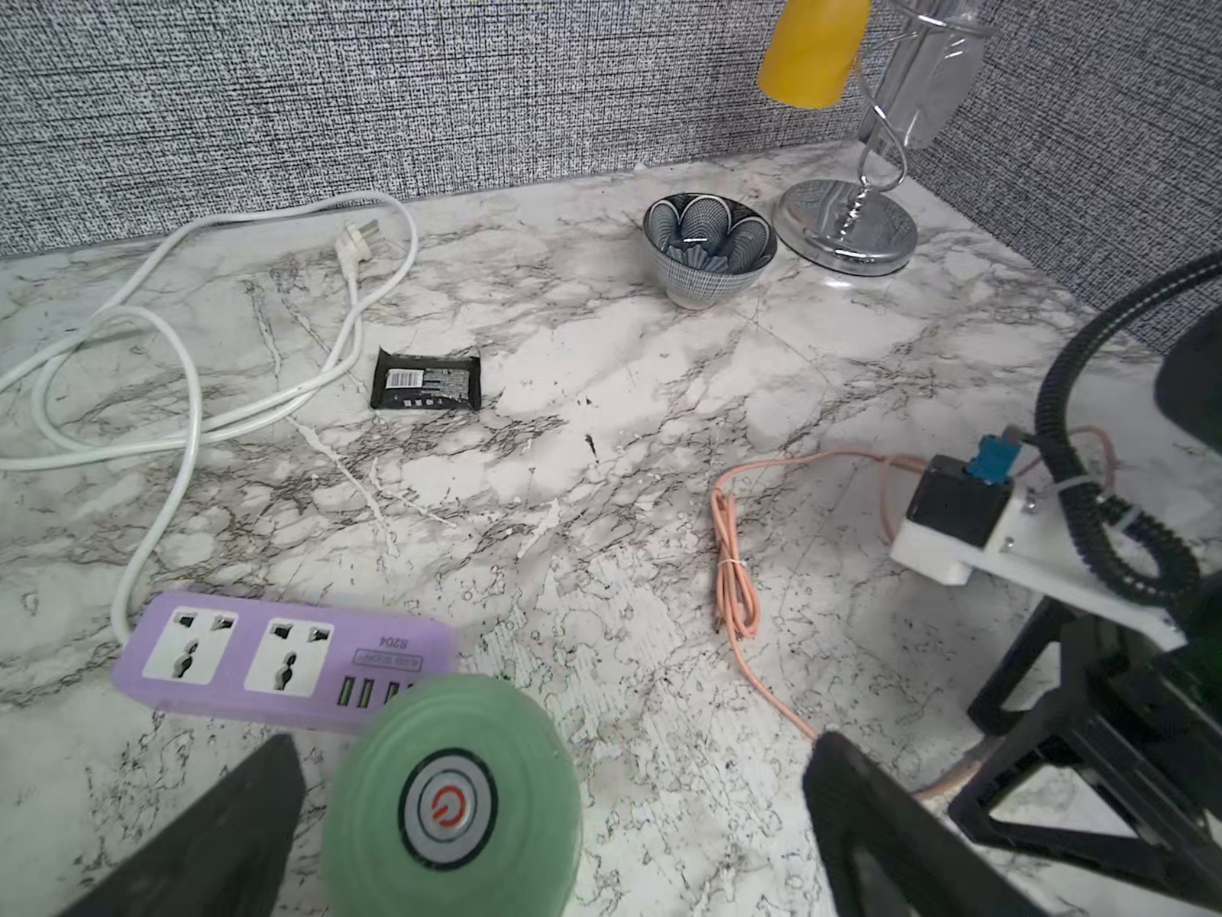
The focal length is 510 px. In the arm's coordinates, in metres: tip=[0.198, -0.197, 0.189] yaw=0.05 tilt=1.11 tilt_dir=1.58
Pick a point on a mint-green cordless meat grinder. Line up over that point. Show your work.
Mint-green cordless meat grinder: pixel (453, 801)
Spot straight below the gripper: (526, 798)
Error right in the image ≈ -0.021 m
Error up in the image ≈ 0.000 m
Image right, in the arm's axes = (cos(yaw), sin(yaw)) = (cos(0.05), sin(0.05)) = (0.999, 0.050)
Image up, in the arm's axes = (-sin(yaw), cos(yaw)) = (-0.050, 0.999)
Move = error right × image right + error up × image up = -0.021 × (0.999, 0.050) + 0.000 × (-0.050, 0.999) = (-0.021, -0.001) m
New position = tip + move = (0.198, -0.197) + (-0.021, -0.001) = (0.177, -0.198) m
Length of the move = √((-0.021)² + (-0.001)²) = 0.021 m
Lined up already (within 0.02 m)? 0.021 ≥ 0.02, so no
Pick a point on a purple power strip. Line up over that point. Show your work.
Purple power strip: pixel (272, 657)
Spot straight below the gripper: (526, 798)
Error right in the image ≈ -0.118 m
Error up in the image ≈ 0.062 m
Image right, in the arm's axes = (cos(yaw), sin(yaw)) = (cos(0.05), sin(0.05)) = (0.999, 0.050)
Image up, in the arm's axes = (-sin(yaw), cos(yaw)) = (-0.050, 0.999)
Move = error right × image right + error up × image up = -0.118 × (0.999, 0.050) + 0.062 × (-0.050, 0.999) = (-0.121, 0.056) m
New position = tip + move = (0.198, -0.197) + (-0.121, 0.056) = (0.077, -0.141) m
Length of the move = √((-0.121)² + 0.056²) = 0.133 m
Lined up already (within 0.02 m)? 0.133 ≥ 0.02, so no
